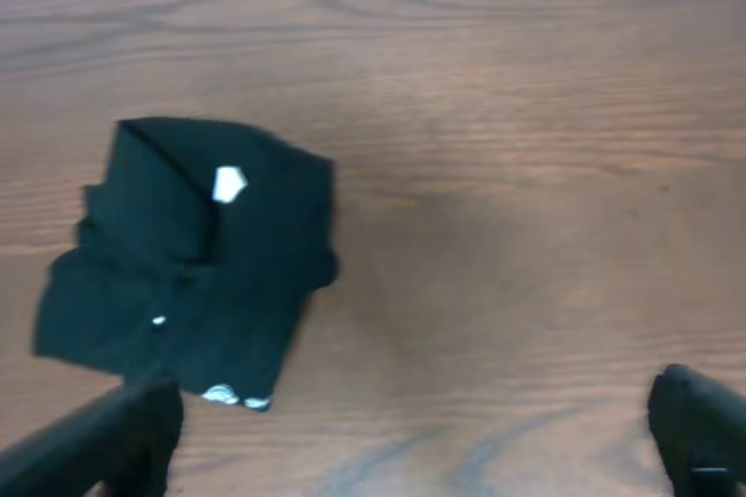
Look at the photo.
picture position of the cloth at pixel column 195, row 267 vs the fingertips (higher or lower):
higher
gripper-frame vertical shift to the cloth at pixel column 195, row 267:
down 5 in
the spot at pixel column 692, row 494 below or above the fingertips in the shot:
below
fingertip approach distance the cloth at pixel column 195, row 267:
10 in
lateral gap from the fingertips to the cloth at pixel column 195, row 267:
left 6 in
